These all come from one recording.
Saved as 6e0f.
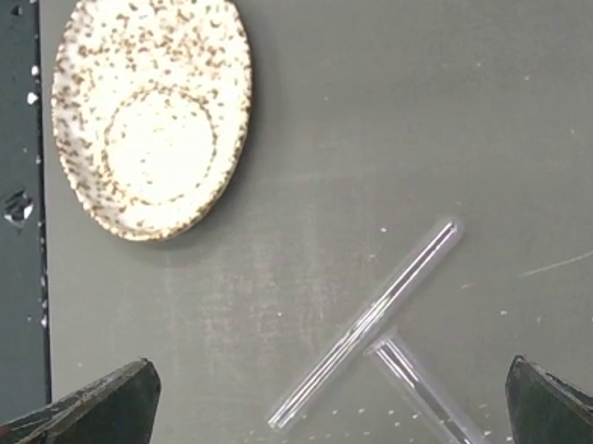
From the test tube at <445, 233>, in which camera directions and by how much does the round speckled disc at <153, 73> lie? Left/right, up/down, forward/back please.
16.4 cm to the left; 9.3 cm up; 1.3 cm forward.
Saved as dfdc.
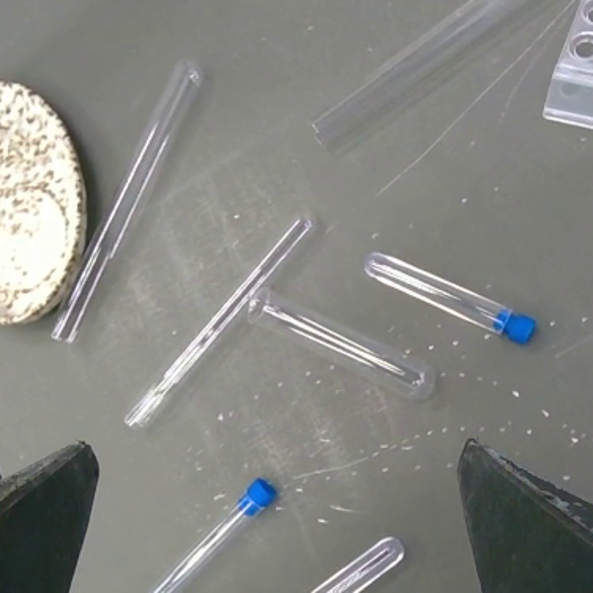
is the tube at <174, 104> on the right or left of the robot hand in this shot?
Left.
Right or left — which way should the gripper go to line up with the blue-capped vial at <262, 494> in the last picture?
Left.
